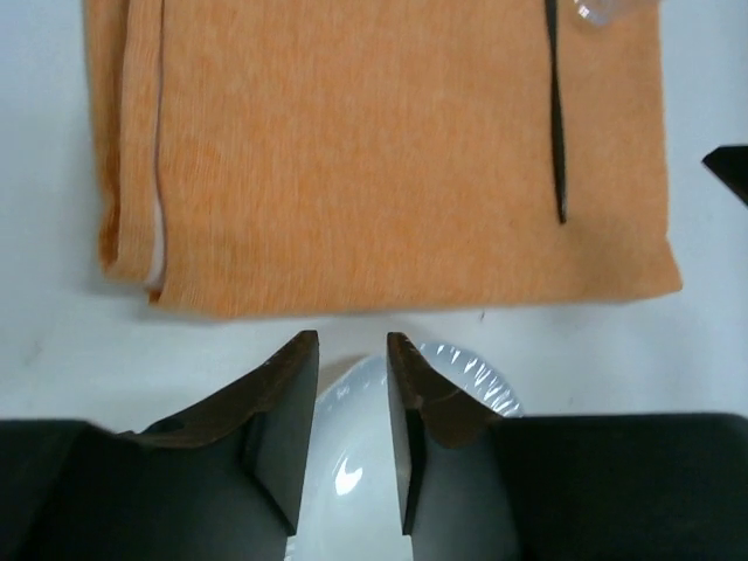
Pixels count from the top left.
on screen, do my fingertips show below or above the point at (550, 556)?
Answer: above
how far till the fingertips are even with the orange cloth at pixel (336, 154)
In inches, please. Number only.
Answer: 5.5
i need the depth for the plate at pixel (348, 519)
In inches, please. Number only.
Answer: 9.8
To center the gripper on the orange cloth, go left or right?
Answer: left
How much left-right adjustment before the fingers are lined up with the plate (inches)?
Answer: left by 0.4
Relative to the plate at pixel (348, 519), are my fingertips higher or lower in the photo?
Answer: higher
